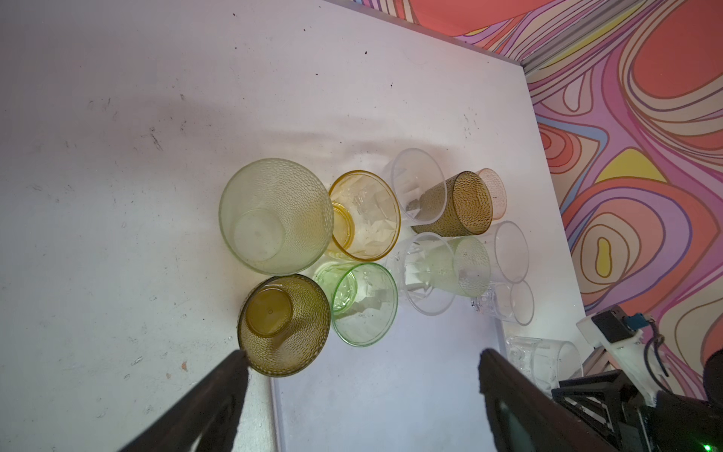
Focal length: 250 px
### Which has the larger distance to the camera, point (337, 153) or point (159, 131)?
Point (337, 153).

### Which has the larger distance to the camera, point (288, 81) or point (327, 208)?
Point (288, 81).

### Which has the larger distance to the camera, point (605, 339) or point (107, 301)?
Point (605, 339).

### Now find how far point (337, 153) is from point (107, 301). I need it in millimetres. Roughly is fine.
266 mm.

### Let me check the distance from point (159, 131) to point (327, 208). I need it in millimetres. Roughly is fine.
186 mm.

### Measure point (605, 339) to point (288, 81), straight line. I need it in millimetres. Roughly is fine.
492 mm.

### Checking: how far is point (110, 93) from my camera right now? I need it in millimetres. Roughly is fine.
229 mm.

